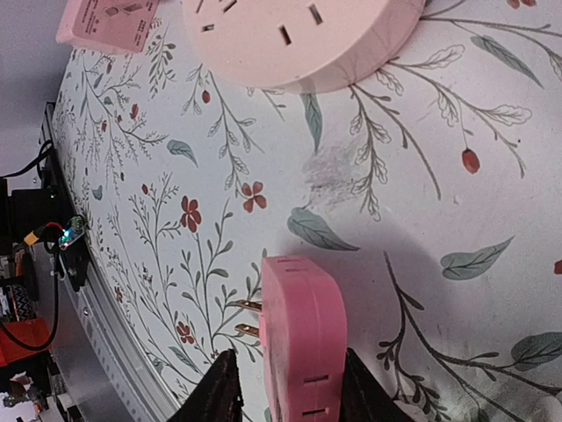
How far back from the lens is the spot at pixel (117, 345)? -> 238 millimetres from the camera.
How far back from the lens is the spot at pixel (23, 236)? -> 245 millimetres from the camera.
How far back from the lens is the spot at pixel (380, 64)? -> 95 millimetres from the camera.
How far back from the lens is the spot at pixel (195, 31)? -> 108 millimetres from the camera.
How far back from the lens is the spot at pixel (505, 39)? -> 72 millimetres from the camera.
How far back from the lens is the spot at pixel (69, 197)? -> 285 millimetres from the camera.
